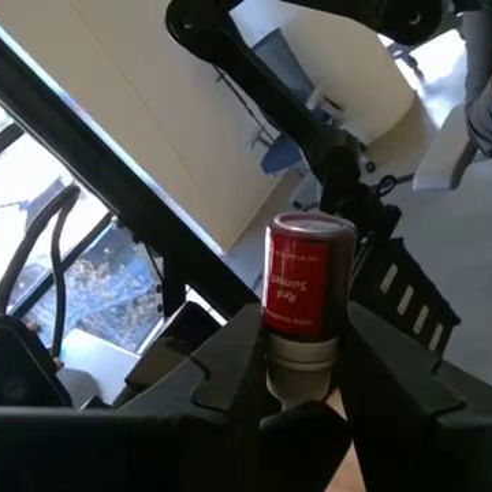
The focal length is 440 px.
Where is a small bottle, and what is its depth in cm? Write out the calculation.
Position in the image: (309, 238)
Edge pixels: (263, 308), (346, 313)
Span in pixels = √((346 - 263)² + (313 - 308)²) = 83 px
Physical span ≈ 1.8 cm
Depth = focal length × physical span / span in pixels = 440 × 1.8 / 83 = 9.5 cm
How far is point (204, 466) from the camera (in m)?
0.048
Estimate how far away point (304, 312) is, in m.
0.092
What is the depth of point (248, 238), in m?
3.136
